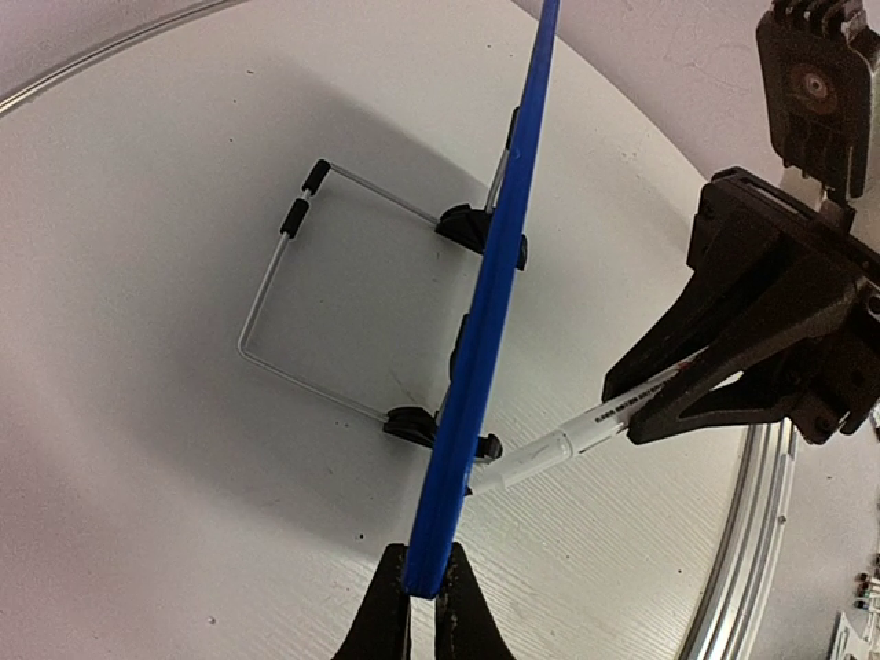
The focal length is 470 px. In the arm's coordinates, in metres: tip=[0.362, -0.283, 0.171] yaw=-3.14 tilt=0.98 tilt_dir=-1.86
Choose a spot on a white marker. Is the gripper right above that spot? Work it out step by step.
White marker: at (585, 432)
Where the gripper would land: (309, 544)
Error right in the picture ≈ 0.048 m
Error up in the picture ≈ 0.033 m
Picture right, in the arm's axes = (cos(yaw), sin(yaw)) = (cos(-3.14), sin(-3.14)) = (-1.000, -0.002)
Picture up, in the arm's axes = (-sin(yaw), cos(yaw)) = (0.002, -1.000)
Move = error right × picture right + error up × picture up = 0.048 × (-1.000, -0.002) + 0.033 × (0.002, -1.000) = (-0.048, -0.033) m
Goal = tip + move = (0.362, -0.283) + (-0.048, -0.033) = (0.314, -0.316) m
Distance to move = √((-0.048)² + (-0.033)²) = 0.058 m
Lined up (within 0.02 m)? 0.058 ≥ 0.02, so no
